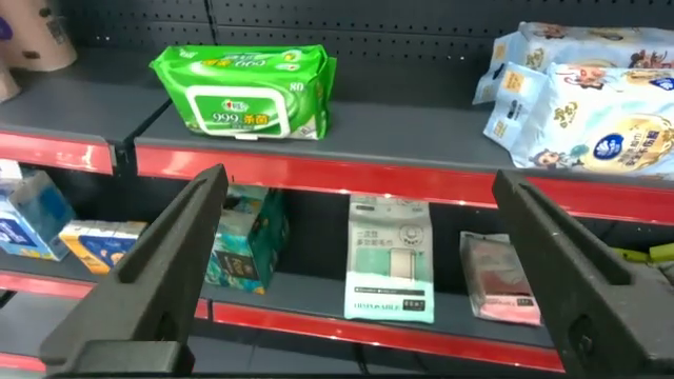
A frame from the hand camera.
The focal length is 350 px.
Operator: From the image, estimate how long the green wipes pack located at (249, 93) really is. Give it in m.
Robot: 0.184
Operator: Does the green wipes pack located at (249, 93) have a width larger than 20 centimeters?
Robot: no
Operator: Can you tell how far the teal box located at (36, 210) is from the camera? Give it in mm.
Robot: 678
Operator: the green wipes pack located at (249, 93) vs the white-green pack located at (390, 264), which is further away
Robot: white-green pack
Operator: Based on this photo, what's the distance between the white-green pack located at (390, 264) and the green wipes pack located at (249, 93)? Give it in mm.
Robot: 435
